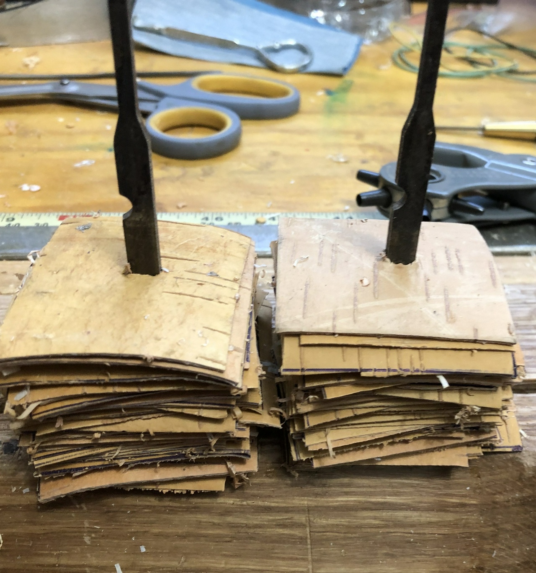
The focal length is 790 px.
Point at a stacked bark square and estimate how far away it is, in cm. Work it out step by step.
Position in the image: (392, 346)
Edge pixels: (282, 220), (487, 451)
Apparent size = sqrt((487 - 282)^2 + (451 - 220)^2) = 309 px
True size ≈ 8.4 cm
Distance = focal length * true size / apparent size = 790 * 8.4 / 309 = 21.5 cm
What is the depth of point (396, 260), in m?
0.225
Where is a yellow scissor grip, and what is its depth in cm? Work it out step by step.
Position in the image: (240, 85)
Edge pixels: (191, 80), (292, 91)
Apparent size = sqrt((292 - 191)^2 + (91 - 80)^2) = 102 px
True size ≈ 4.7 cm
Distance = focal length * true size / apparent size = 790 * 4.7 / 102 = 36.4 cm
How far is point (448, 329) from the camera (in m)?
0.210
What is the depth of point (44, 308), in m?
0.209
